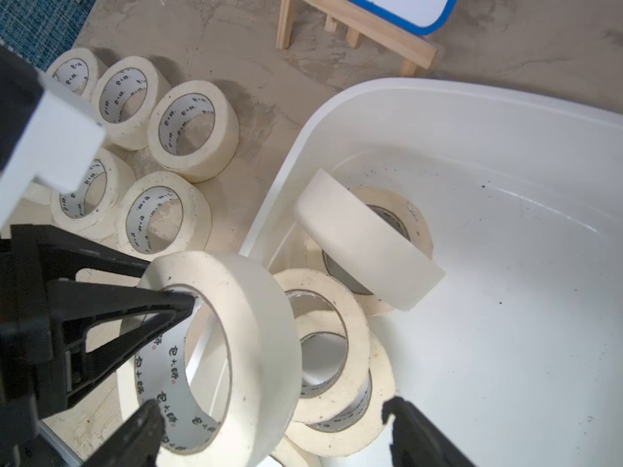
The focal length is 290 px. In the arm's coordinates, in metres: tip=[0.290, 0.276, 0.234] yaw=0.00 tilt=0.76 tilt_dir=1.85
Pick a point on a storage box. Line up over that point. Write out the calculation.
Storage box: at (539, 312)
Where the gripper would land: (332, 365)
Error right in the picture ≈ 0.187 m
Error up in the picture ≈ 0.048 m
Picture right, in the arm's axes = (cos(yaw), sin(yaw)) = (cos(0.00), sin(0.00)) = (1.000, 0.000)
Picture up, in the arm's axes = (-sin(yaw), cos(yaw)) = (0.000, 1.000)
Move = error right · picture right + error up · picture up = 0.187 · (1.000, 0.000) + 0.048 · (0.000, 1.000) = (0.187, 0.048) m
Goal = tip + move = (0.290, 0.276) + (0.187, 0.048) = (0.477, 0.324) m
Distance to move = √(0.187² + 0.048²) = 0.193 m
Lined up before moving (within 0.02 m)? 0.193 ≥ 0.02, so no
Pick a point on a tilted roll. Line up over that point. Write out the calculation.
Tilted roll: at (364, 241)
Where the gripper would land: (332, 365)
Error right in the picture ≈ 0.035 m
Error up in the picture ≈ 0.078 m
Picture right, in the arm's axes = (cos(yaw), sin(yaw)) = (cos(0.00), sin(0.00)) = (1.000, 0.000)
Picture up, in the arm's axes = (-sin(yaw), cos(yaw)) = (0.000, 1.000)
Move = error right · picture right + error up · picture up = 0.035 · (1.000, 0.000) + 0.078 · (0.000, 1.000) = (0.035, 0.078) m
Goal = tip + move = (0.290, 0.276) + (0.035, 0.078) = (0.325, 0.354) m
Distance to move = √(0.035² + 0.078²) = 0.085 m
Lined up before moving (within 0.02 m)? 0.085 ≥ 0.02, so no
